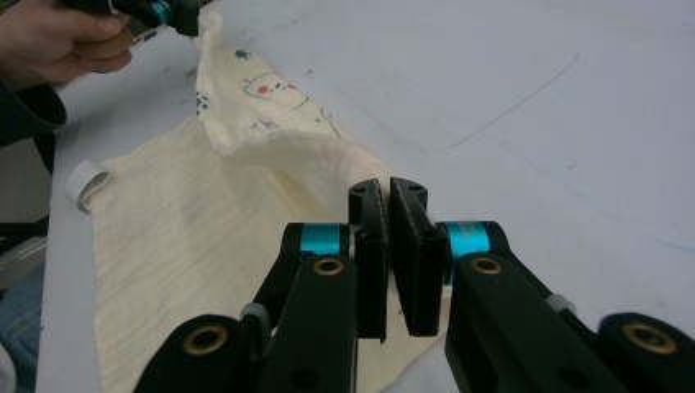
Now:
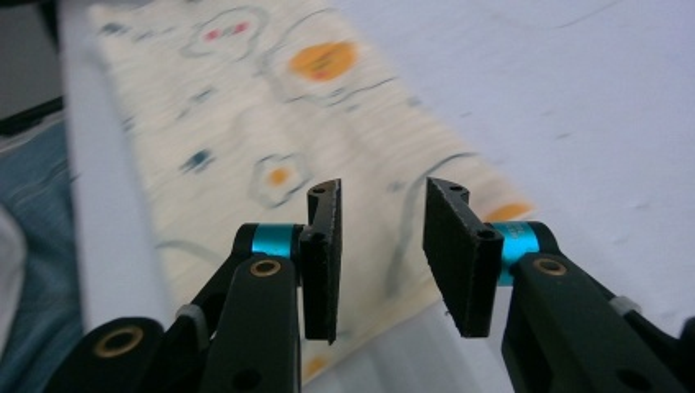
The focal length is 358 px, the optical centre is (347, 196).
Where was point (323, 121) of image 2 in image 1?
[246, 259]
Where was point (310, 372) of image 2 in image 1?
out of view
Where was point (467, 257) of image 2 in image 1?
on the gripper
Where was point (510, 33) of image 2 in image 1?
[410, 155]
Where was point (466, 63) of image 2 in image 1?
hidden
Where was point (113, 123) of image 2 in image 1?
[80, 269]
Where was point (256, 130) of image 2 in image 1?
[191, 271]
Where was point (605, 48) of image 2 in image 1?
[490, 165]
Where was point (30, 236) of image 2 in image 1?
[22, 367]
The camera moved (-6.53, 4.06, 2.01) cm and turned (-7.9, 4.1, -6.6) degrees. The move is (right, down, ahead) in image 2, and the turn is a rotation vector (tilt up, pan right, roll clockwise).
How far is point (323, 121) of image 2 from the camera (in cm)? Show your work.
In image 1: (246, 259)
Lens distortion: small
Corrected for the turn = (246, 259) rotated by (7.9, -4.1, 6.6) degrees = (215, 196)
Disparity in x = 215 - 323 = -108 px
Pixels from centre = 215 - 347 = -132 px
Depth = (focal length * move right - pixels from centre * move ahead) / disparity = (358 * (-6.53) - (-132) * 2.01) / (-108) = (-2337.74 - (-265.32)) / (-108) = -2072.42 / (-108) = 19.2 cm
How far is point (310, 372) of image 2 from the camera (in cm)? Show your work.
In image 1: out of view, so can't triangulate
Depth by eye: about 12.7 cm
